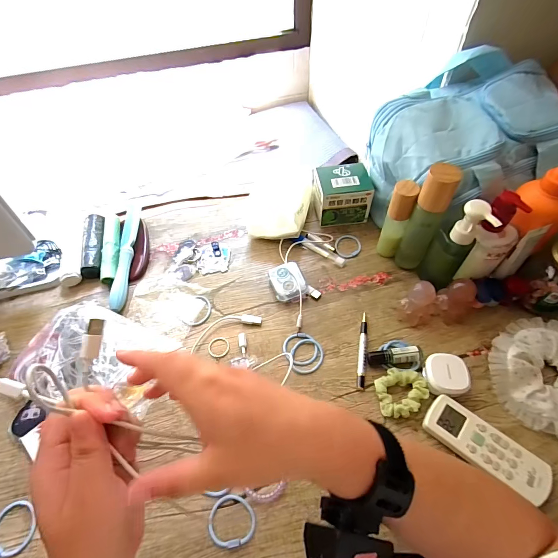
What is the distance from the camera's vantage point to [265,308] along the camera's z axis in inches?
19.84

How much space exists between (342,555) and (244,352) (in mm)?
270

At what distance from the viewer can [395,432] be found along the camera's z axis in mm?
400

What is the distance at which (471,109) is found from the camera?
1.589 ft

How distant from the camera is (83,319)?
431 mm

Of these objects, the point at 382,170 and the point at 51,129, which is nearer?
the point at 382,170

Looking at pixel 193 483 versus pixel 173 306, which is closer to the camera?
pixel 193 483

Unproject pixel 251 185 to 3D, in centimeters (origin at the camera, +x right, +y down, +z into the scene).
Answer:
(-7.8, -26.8, 93.5)

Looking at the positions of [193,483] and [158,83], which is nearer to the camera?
[193,483]

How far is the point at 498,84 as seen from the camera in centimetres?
49.5

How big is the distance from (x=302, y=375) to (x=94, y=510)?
0.28 m

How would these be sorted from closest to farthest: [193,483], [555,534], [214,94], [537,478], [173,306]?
1. [193,483]
2. [555,534]
3. [537,478]
4. [173,306]
5. [214,94]

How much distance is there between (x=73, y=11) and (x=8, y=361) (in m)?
1.04

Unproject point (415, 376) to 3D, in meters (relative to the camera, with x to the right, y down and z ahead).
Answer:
(0.173, 0.123, 0.415)

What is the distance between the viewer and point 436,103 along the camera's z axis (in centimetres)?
48.9

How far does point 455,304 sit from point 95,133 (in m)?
1.07

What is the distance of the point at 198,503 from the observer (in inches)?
14.26

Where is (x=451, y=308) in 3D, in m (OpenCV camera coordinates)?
(0.246, 0.042, 0.468)

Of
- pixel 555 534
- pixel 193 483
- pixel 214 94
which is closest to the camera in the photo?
pixel 193 483

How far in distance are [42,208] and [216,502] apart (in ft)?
2.85

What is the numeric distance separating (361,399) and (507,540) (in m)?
0.19

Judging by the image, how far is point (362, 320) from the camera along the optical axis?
0.48m

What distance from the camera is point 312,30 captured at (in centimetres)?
104.7
